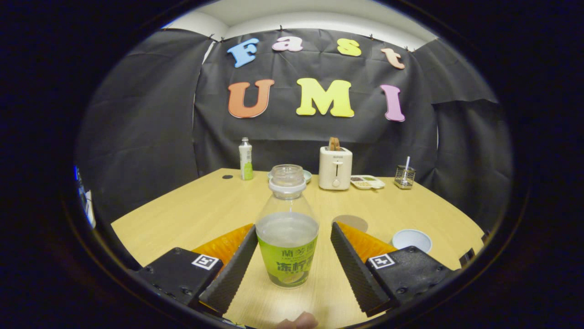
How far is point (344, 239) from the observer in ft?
0.353

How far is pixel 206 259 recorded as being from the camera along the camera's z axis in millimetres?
61

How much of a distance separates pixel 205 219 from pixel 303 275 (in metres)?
0.301

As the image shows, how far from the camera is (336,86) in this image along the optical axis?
75.7cm

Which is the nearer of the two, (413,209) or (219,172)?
(413,209)

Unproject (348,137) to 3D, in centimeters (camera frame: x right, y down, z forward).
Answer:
(30.3, -19.5, 79.5)

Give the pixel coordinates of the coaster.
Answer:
(350, 223)

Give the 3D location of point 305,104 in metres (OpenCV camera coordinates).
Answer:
(0.057, -0.419, 0.790)

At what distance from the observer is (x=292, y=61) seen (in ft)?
2.436

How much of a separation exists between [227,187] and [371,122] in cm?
85.6

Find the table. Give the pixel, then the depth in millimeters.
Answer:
[182,215], 294 millimeters

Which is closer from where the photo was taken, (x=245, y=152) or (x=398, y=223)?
(x=398, y=223)

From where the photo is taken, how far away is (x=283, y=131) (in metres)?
0.811

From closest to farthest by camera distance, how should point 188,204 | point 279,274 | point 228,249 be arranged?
point 228,249, point 279,274, point 188,204

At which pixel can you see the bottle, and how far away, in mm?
(287, 233), 107 mm

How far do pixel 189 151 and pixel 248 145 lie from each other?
20.19 inches

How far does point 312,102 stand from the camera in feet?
2.579

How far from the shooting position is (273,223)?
112 millimetres

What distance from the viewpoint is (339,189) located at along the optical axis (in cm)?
53.5

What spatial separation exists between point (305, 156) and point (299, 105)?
349 millimetres

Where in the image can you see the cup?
(412, 240)
